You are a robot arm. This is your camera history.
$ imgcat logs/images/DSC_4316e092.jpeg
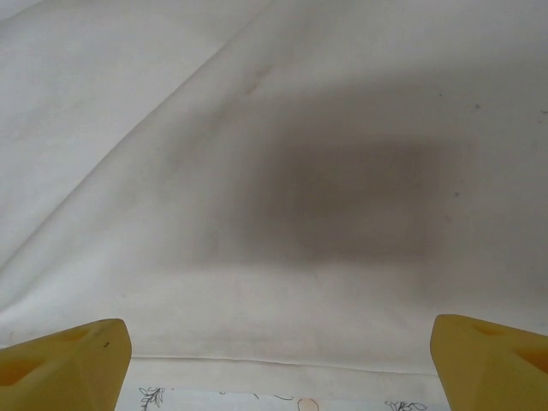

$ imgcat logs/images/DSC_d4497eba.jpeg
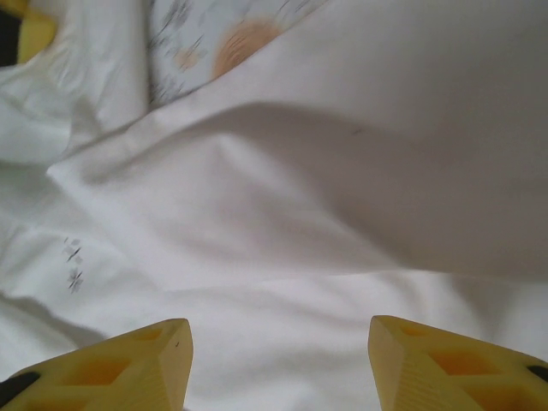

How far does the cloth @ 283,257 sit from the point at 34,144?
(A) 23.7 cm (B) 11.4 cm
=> A
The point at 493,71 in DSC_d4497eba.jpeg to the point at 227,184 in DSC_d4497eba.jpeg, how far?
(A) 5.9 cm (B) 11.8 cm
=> B
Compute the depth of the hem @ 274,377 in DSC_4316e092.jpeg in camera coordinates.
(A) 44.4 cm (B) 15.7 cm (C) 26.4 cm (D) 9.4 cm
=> B
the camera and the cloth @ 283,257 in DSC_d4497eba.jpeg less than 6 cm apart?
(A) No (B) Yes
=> A
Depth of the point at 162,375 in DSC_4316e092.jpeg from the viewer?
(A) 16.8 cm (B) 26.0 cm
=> A
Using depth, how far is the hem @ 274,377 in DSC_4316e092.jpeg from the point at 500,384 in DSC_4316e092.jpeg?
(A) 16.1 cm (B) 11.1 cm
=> B
